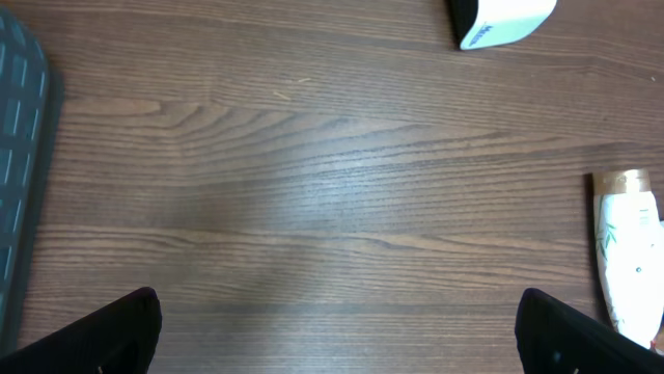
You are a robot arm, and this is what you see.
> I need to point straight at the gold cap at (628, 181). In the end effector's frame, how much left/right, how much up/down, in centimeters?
right 31.4, down 7.7
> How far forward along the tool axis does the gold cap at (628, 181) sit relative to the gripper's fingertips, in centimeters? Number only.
25.2
